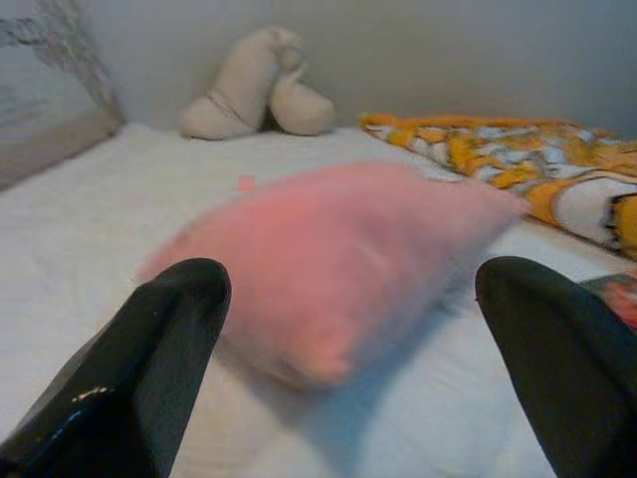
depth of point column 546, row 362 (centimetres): 8
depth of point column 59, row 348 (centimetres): 37
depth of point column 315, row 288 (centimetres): 28
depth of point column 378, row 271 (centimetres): 31
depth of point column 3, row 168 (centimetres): 77
